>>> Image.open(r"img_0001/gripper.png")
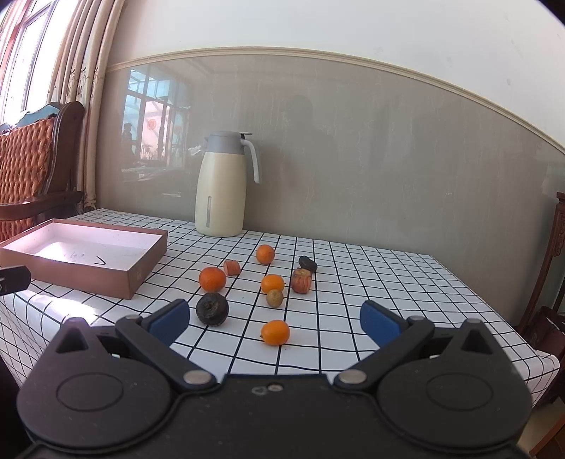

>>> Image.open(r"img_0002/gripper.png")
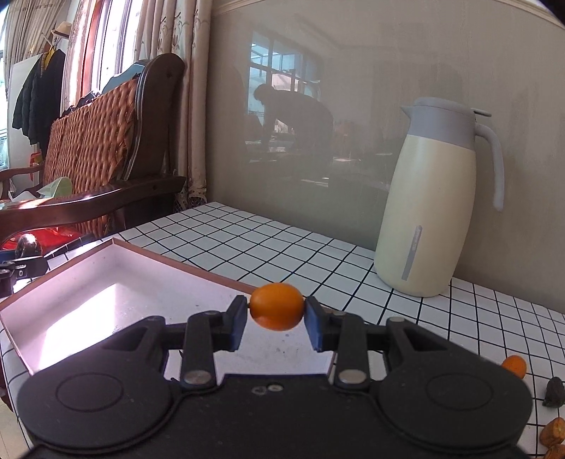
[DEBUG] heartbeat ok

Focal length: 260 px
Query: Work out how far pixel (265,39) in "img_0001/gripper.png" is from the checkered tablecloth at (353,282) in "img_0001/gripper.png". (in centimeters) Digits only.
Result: 75.9
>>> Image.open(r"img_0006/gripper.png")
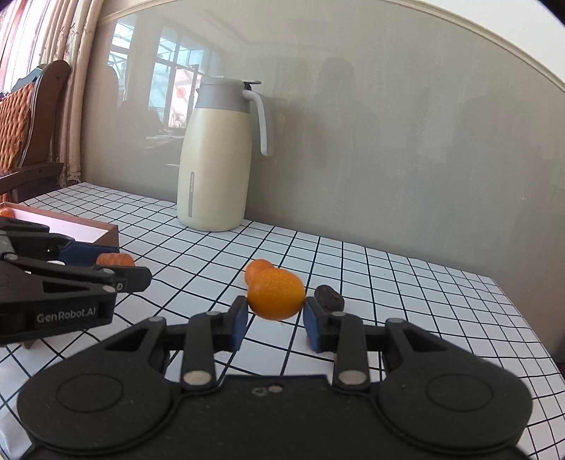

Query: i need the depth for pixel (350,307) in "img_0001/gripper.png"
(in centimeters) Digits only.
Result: 40.7
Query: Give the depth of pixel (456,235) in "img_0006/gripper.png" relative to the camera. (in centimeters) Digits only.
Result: 47.8
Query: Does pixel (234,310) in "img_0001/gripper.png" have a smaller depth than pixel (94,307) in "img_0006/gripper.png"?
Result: No.
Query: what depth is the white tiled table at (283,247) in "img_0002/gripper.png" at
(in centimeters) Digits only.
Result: 45.4
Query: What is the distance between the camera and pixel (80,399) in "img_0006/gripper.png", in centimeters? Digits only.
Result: 3.8
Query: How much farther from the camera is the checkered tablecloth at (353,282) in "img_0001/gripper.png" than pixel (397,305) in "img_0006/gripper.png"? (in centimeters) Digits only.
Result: 16.7
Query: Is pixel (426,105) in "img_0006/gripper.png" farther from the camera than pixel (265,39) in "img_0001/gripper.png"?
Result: No.
